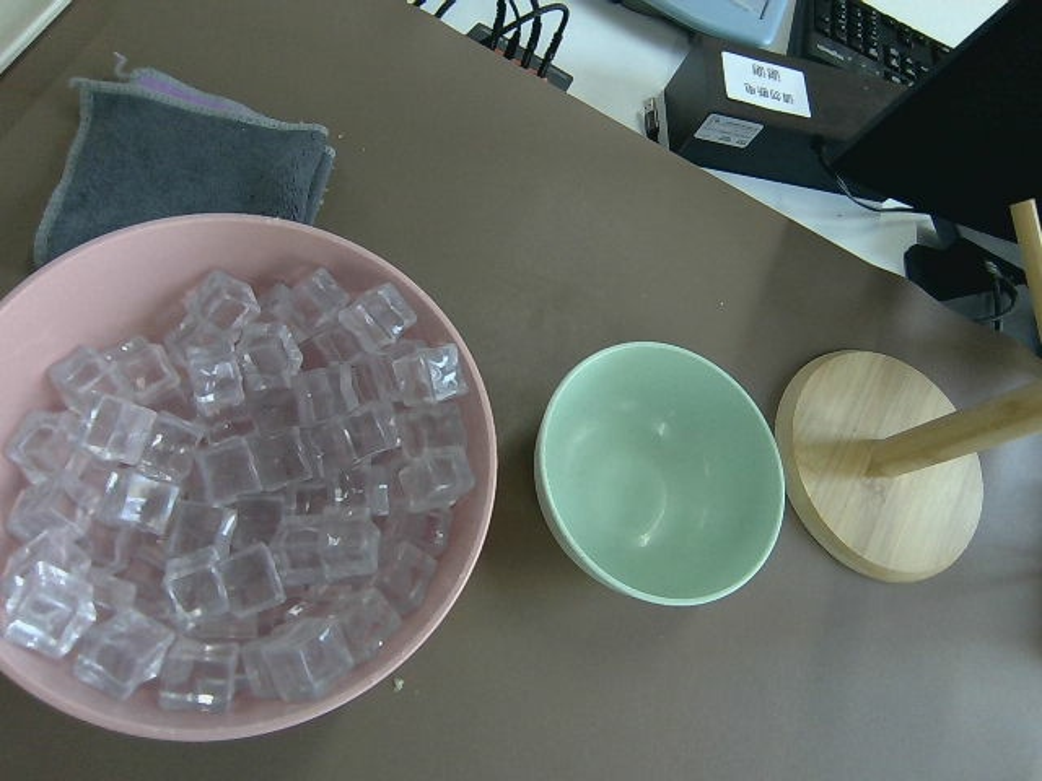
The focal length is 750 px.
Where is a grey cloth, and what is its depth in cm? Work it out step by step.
Pixel: (165, 147)
Opposite edges: (64, 170), (326, 131)
Apparent size = √((326 − 64)² + (170 − 131)²) = 265 px
True size ≈ 13.6 cm
Distance = focal length × true size ÷ apparent size = 750 × 13.6 ÷ 265 = 38.5 cm
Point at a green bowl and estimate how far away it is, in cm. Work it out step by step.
Pixel: (660, 484)
Opposite edges: (660, 344), (660, 602)
Apparent size = 602 − 344 = 258 px
True size ≈ 13.2 cm
Distance = focal length × true size ÷ apparent size = 750 × 13.2 ÷ 258 = 38.4 cm
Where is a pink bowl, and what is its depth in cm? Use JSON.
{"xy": [103, 293], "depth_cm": 30.6}
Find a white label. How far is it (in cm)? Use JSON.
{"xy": [757, 82], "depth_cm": 62.8}
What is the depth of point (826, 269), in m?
0.530
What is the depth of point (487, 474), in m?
0.304
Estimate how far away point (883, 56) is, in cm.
75.7
